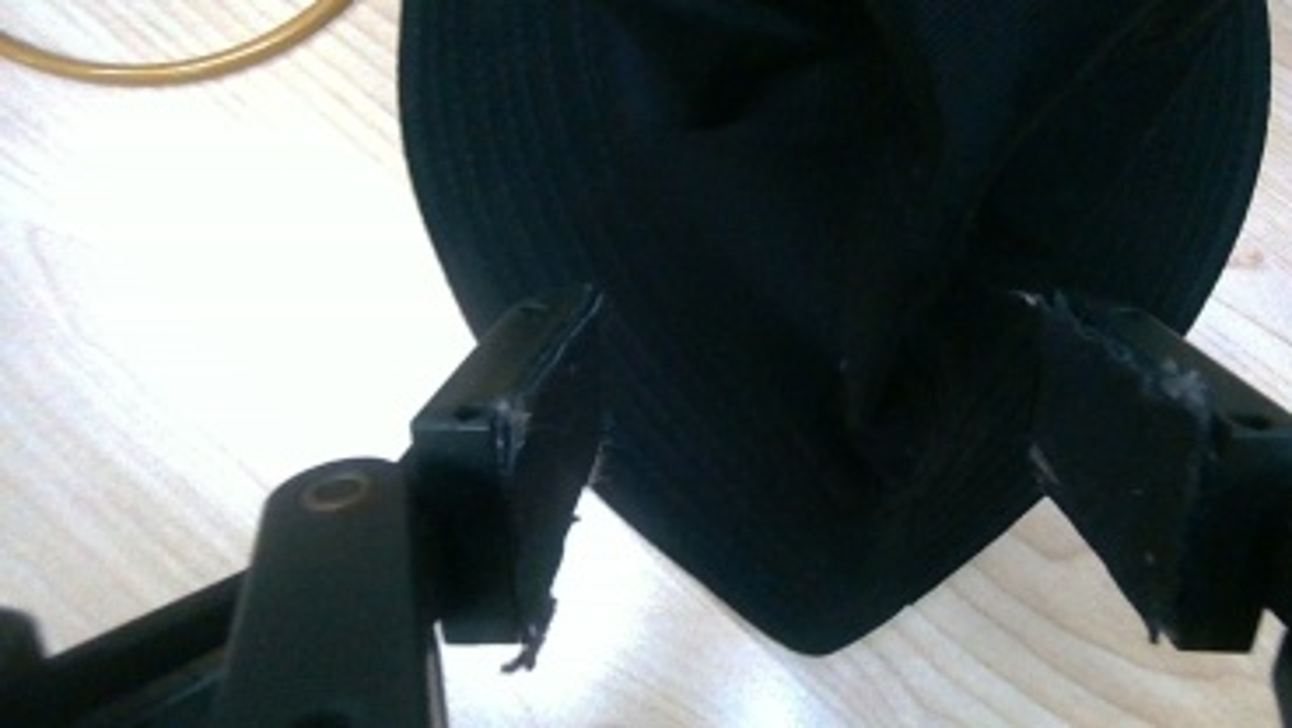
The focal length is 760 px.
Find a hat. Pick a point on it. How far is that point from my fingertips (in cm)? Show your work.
Where the fingertips would meet: at (801, 351), depth ≈ 11.2 cm
Hat: at (821, 113), depth ≈ 19.5 cm
Ahead = object depth - fingertip depth = 19.5 - 11.2 = 8.3 cm
Right of the fingertips ≈ 1.2 cm
Down from the fingertips ≈ -5.6 cm
Distance = sqrt(ahead^2 + right^2 + down^2) = sqrt(8.3^2 + 1.2^2 + (-5.6)^2) = 10.1 cm
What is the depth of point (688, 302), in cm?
20.2
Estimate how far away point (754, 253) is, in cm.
20.2
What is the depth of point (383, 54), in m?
0.217
